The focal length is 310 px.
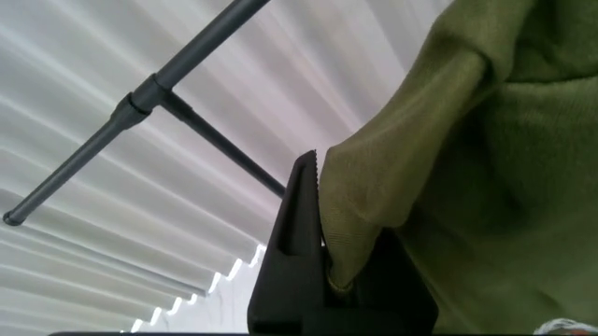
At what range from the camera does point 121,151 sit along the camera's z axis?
1100mm

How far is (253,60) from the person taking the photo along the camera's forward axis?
1.00 m

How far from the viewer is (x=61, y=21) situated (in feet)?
2.59

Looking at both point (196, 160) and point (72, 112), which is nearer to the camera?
point (72, 112)

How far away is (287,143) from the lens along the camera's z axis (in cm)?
125.1

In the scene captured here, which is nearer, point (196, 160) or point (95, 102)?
point (95, 102)

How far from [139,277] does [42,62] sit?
3.827 ft

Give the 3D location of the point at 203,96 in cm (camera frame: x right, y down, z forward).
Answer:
(-32.3, -25.2, 103.8)

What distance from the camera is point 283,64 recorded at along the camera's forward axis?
1.03 metres

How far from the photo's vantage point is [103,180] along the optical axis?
116.5 cm

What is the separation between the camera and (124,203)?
1.26 m

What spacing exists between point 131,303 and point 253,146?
1.28 meters

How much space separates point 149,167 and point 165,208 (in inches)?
9.35

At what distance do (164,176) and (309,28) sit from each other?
79.1 cm

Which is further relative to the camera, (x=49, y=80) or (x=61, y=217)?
(x=61, y=217)

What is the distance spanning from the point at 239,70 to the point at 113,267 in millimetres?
1203

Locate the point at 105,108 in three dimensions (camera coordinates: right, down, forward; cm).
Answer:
(-61.8, -19.7, 96.5)

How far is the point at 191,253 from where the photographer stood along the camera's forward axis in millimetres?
1566

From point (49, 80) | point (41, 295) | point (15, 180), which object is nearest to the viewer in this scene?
point (49, 80)

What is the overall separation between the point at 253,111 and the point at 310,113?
0.22m

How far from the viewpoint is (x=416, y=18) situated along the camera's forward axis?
1.00 meters

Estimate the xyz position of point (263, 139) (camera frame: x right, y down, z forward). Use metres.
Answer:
(-0.132, -0.120, 1.211)

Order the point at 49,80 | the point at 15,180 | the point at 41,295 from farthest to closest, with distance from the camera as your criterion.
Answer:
the point at 41,295
the point at 15,180
the point at 49,80
